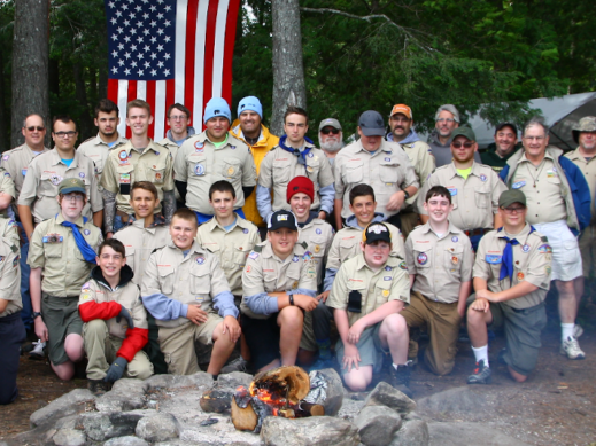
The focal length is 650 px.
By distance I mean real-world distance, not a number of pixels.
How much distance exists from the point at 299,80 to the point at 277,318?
338 cm

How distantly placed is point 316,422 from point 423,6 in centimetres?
652

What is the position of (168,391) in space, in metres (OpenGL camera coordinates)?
(-0.89, -1.15, -4.45)

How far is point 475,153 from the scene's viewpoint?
6.22m

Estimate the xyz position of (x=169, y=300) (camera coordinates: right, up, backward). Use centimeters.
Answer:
(-97, -59, -490)

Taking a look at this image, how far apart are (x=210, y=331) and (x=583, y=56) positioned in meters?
12.3

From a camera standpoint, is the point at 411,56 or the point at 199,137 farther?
the point at 411,56

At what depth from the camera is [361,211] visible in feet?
17.5

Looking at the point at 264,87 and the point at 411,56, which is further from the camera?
the point at 264,87

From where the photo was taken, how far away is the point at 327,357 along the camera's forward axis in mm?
5478

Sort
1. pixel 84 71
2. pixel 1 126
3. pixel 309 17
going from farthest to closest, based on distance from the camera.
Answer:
pixel 84 71
pixel 1 126
pixel 309 17

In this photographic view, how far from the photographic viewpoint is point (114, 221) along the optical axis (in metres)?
5.77

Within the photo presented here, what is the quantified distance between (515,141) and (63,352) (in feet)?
15.2

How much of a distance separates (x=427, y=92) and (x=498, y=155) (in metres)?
1.56

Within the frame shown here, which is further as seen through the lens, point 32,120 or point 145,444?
point 32,120

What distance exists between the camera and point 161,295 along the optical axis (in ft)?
16.0

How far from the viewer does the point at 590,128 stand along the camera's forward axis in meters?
6.31

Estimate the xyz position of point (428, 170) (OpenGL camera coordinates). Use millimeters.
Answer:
(1229, 498, -6201)

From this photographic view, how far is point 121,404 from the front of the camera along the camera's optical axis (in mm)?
3977

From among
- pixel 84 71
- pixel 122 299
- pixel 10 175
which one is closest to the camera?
pixel 122 299

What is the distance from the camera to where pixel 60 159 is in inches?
216

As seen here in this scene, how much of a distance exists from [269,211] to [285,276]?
0.92 metres

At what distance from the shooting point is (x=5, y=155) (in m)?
5.82
